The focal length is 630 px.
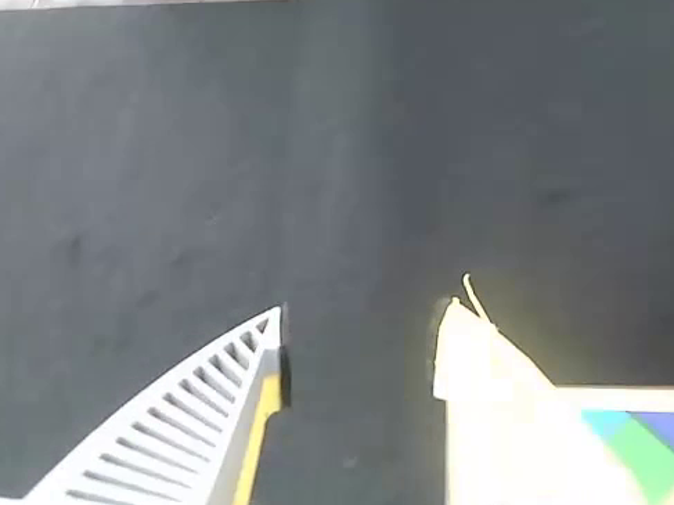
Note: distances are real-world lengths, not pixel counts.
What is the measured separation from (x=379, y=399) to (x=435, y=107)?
17.9cm

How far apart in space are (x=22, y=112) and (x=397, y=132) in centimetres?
25.5

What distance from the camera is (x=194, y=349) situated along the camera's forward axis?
13.78 inches

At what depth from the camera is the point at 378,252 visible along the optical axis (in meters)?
0.358

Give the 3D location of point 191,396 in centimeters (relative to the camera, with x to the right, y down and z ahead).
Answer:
(-2.3, 2.2, 9.9)

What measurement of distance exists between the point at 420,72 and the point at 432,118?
0.035 metres

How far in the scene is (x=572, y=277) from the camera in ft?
1.108

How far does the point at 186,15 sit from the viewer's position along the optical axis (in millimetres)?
436

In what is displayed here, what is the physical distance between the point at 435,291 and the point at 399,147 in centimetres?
9.2

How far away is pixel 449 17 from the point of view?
40.8 centimetres

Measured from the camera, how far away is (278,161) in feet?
1.268

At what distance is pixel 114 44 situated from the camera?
1.424ft

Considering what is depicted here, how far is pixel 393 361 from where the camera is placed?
0.334 meters

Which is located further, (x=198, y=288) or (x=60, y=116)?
(x=60, y=116)

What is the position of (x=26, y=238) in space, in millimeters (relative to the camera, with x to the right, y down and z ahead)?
(-192, -9, 386)

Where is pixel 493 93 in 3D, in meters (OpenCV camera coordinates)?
(0.096, -0.098, 0.384)

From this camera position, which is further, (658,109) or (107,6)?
(107,6)

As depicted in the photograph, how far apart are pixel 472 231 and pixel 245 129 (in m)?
0.156

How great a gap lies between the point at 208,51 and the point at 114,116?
0.253ft

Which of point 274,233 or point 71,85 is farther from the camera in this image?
point 71,85

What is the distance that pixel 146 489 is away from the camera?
0.267 feet
